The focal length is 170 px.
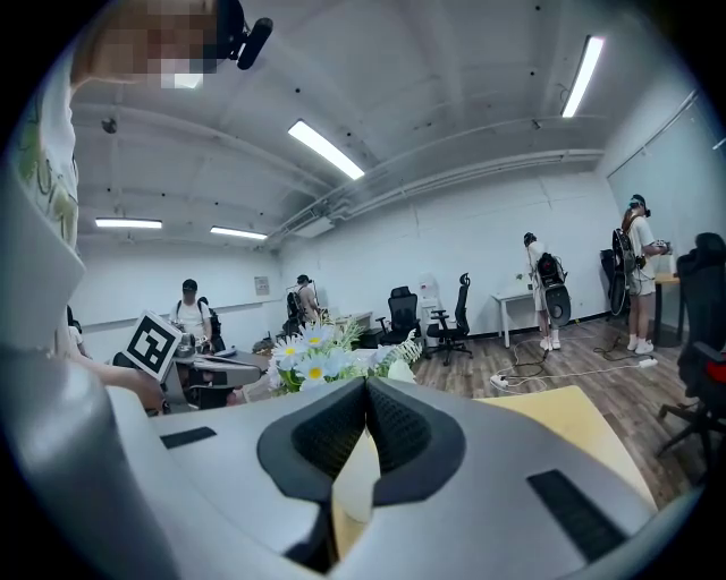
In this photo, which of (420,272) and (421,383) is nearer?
(421,383)

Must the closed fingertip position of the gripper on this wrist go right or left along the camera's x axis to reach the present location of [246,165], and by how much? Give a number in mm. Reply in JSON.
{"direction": "left", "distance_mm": 2110}

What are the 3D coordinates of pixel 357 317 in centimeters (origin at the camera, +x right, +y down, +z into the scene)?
(-17.6, 49.1, 355.4)

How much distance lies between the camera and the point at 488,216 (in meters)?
2.720

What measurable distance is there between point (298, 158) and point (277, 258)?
3.826m

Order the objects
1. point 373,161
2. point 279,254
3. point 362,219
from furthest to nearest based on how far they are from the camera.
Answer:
1. point 279,254
2. point 362,219
3. point 373,161

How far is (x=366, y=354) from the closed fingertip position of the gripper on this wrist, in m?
2.706

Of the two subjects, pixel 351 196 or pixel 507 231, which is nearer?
pixel 507 231

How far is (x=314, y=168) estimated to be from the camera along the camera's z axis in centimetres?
297.6

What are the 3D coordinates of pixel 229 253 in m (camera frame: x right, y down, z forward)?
(-4.096, -1.234, 4.313)

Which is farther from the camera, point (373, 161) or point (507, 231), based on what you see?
point (373, 161)

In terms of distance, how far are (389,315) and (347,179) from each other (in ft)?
10.659

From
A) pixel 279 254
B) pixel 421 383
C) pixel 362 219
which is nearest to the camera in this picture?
pixel 421 383

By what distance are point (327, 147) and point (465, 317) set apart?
117.30 inches

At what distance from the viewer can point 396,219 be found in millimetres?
3616

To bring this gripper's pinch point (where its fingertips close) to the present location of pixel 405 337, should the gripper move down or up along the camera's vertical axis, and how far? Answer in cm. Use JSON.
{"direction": "down", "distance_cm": 60.8}

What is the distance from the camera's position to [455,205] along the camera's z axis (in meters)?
3.003

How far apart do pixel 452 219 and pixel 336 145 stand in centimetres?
248.4

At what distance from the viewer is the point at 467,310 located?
301.7cm

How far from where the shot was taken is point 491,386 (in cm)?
147.1

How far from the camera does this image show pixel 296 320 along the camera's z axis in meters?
2.940

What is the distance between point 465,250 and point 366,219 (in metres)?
2.340

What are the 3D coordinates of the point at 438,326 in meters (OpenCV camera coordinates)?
(1.151, 0.522, 2.615)

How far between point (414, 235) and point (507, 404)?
11.463 ft

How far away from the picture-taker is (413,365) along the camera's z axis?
8.220ft

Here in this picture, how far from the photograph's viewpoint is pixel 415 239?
3.441m

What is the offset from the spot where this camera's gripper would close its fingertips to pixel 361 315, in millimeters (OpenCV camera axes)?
(-103, 411, 3609)
